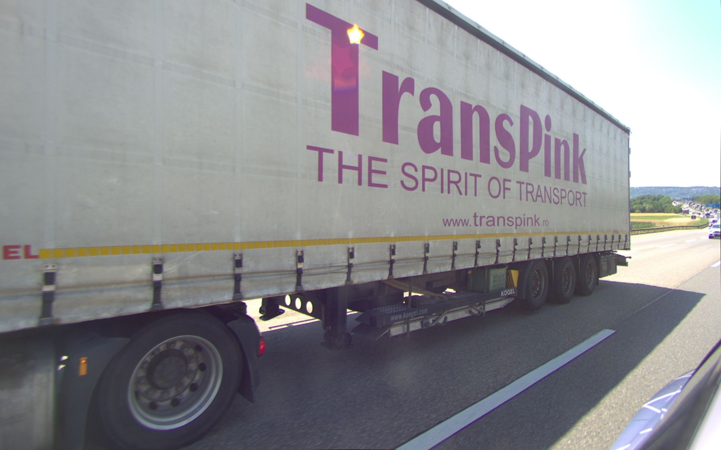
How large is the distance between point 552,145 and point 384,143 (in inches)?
166

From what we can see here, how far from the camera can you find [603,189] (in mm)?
8333

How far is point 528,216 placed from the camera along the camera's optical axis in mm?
5888

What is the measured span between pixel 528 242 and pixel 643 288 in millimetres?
4886

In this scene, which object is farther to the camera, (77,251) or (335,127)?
(335,127)

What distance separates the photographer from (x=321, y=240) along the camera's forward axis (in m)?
3.15

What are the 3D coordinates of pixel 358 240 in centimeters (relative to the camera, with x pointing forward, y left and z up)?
(344, -2, -18)

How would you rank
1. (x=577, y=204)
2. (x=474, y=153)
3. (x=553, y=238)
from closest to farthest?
(x=474, y=153) → (x=553, y=238) → (x=577, y=204)

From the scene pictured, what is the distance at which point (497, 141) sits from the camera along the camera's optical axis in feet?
17.2

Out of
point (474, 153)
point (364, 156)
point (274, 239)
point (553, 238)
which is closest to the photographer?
point (274, 239)

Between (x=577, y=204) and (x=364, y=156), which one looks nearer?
(x=364, y=156)

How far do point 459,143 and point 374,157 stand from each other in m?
1.50

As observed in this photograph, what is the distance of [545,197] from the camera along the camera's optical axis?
635 cm

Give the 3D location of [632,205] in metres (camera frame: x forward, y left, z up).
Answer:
(9.87, -7.32, 0.39)

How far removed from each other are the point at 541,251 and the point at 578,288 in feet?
8.90

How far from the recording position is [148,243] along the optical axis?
2.34m

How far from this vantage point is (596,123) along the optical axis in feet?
25.8

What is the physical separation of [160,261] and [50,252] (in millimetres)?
554

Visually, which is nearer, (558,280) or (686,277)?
(558,280)

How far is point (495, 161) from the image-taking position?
17.1ft

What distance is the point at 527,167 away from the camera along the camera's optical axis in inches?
231

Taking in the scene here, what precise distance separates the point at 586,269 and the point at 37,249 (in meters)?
8.93

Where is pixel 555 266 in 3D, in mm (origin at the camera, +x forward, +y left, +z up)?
(6878, -3697, -822)
